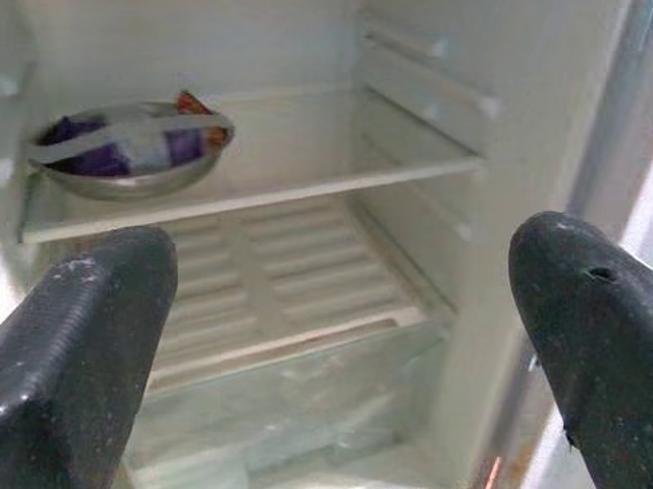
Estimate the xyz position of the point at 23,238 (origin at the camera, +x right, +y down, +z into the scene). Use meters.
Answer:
(-0.206, -0.004, 0.364)

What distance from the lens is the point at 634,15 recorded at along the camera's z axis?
330mm

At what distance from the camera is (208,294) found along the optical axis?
21.56 inches

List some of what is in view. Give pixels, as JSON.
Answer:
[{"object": "clear drawer", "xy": [265, 422]}]

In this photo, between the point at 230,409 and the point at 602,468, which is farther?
the point at 230,409

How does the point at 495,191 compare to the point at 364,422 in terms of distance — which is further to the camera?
the point at 364,422

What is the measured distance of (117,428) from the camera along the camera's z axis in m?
0.076

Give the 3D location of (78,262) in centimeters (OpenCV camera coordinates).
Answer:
(-3.5, 0.3, 7.5)

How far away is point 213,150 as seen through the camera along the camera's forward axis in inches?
16.61

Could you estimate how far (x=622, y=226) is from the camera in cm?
36.1

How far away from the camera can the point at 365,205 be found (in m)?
0.701

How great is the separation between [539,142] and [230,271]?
1.068 ft

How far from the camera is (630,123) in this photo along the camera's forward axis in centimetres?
34.4

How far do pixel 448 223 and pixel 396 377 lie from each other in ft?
0.586

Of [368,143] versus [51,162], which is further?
[368,143]

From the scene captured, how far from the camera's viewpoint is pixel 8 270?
32.9 centimetres

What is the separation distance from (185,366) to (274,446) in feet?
0.578

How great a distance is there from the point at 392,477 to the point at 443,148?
38.2 centimetres
